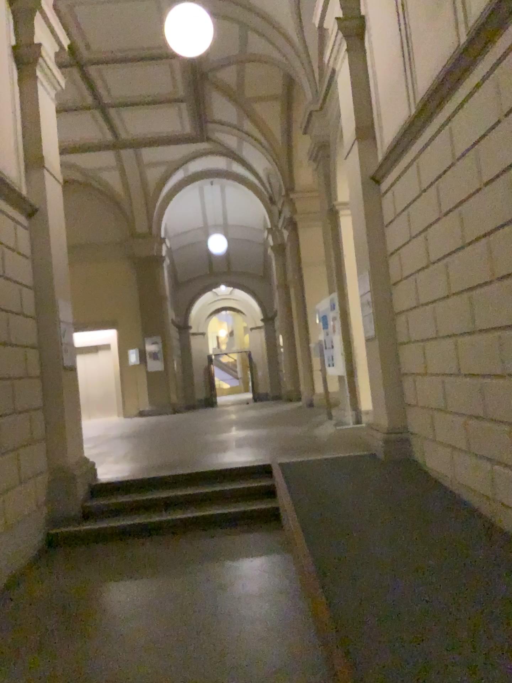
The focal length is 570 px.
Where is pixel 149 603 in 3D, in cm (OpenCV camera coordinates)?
(-62, 159, 337)

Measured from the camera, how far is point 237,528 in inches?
185

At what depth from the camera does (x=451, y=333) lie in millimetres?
4176

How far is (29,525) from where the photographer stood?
4426 mm

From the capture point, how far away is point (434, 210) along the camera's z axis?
4.23m

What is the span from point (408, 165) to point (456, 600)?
11.1 feet

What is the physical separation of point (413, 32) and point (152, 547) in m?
4.47

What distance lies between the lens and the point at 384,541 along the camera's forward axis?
11.2 feet

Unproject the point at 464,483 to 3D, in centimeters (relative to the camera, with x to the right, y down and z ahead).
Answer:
(150, 106, 407)

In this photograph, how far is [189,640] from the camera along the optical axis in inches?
113

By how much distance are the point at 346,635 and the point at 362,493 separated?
1788mm

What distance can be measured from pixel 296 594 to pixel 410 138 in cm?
351

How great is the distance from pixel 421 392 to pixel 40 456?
3318 millimetres

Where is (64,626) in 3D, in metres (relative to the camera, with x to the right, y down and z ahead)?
(-1.06, 1.63, 3.18)

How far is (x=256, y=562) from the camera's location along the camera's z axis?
3838 millimetres

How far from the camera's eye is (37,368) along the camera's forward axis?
4953 mm

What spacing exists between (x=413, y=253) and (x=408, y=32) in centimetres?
173

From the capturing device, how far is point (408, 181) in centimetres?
477
